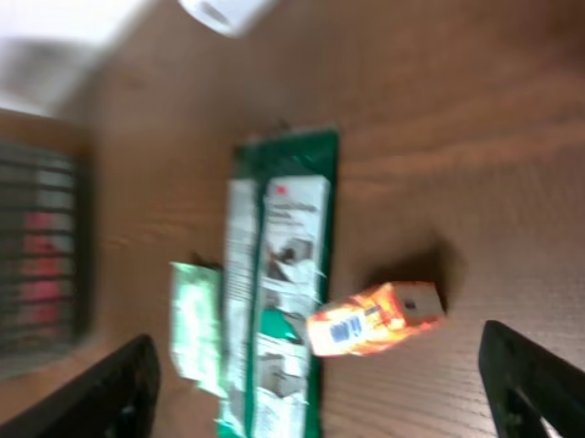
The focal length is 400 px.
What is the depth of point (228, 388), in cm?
37.8
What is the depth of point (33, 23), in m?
0.602
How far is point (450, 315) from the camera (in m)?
0.247
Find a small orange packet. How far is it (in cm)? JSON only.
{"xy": [363, 324], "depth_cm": 22.8}
